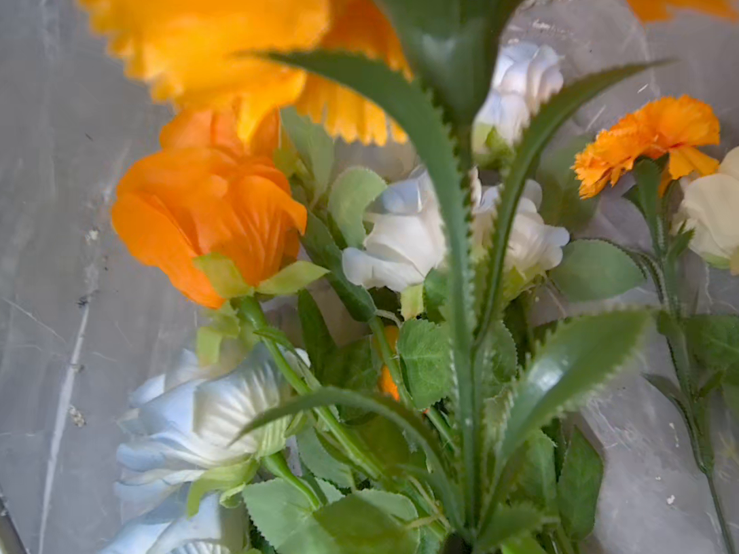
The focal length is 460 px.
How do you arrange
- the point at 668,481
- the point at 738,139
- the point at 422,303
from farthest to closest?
the point at 738,139, the point at 668,481, the point at 422,303

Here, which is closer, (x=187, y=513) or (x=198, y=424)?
(x=198, y=424)

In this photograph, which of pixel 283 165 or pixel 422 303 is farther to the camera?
pixel 283 165

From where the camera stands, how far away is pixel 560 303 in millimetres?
249

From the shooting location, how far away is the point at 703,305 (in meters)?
0.227

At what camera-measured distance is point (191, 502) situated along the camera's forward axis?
217mm

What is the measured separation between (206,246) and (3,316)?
0.230 metres

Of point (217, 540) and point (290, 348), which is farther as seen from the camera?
point (217, 540)

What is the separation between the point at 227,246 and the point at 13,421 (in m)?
0.223

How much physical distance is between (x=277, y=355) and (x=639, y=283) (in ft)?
0.647

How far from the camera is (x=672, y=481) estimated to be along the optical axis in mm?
211

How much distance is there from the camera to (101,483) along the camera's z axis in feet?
0.991

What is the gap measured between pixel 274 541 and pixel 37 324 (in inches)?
8.73

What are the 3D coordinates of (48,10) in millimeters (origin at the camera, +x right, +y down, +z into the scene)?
(-240, -191, 422)

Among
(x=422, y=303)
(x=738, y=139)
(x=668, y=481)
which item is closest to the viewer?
(x=422, y=303)

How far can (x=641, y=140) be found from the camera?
0.211m

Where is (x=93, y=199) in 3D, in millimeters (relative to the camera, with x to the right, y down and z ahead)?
(-181, -48, 359)

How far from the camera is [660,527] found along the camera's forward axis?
207 mm

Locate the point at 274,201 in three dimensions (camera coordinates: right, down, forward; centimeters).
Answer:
(-3.8, -3.0, 21.2)

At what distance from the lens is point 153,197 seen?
20.3 cm

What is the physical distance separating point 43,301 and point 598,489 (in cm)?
36.0

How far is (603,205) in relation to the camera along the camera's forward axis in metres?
0.258

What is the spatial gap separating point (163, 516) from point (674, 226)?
11.41 inches
